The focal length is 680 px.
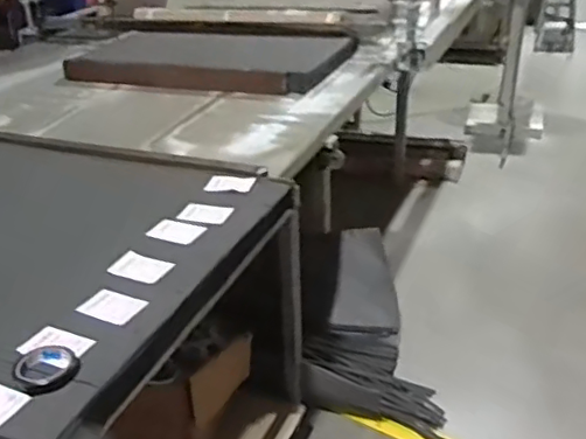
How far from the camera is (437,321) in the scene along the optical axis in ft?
8.296

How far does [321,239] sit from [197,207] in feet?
3.433

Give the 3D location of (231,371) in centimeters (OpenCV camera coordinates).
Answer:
(-16.2, 40.3, 175.4)

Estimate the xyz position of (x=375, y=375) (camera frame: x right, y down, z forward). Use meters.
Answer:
(0.267, 0.507, 2.179)

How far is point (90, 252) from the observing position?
196.7cm

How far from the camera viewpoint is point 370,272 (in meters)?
2.313

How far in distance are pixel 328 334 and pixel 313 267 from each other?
254 mm

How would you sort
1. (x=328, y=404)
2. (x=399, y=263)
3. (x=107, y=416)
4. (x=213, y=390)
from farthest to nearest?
(x=399, y=263), (x=328, y=404), (x=213, y=390), (x=107, y=416)

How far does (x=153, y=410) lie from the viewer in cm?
157.1

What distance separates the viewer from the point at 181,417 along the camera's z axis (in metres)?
1.630

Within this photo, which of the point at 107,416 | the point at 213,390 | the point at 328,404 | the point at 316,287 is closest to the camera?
the point at 107,416

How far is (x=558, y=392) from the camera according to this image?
222.4 centimetres

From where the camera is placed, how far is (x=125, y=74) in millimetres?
2672

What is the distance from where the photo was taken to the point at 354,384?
1.955 m

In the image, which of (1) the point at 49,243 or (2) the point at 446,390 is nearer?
(1) the point at 49,243

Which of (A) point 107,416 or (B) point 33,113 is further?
(B) point 33,113

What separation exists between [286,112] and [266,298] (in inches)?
24.79

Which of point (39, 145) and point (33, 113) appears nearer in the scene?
point (39, 145)

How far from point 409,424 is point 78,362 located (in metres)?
1.285

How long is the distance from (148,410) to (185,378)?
0.119 meters

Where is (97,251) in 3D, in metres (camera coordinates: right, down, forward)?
(-0.568, 0.093, 1.930)

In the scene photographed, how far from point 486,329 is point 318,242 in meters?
0.700

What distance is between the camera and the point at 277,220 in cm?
152.6
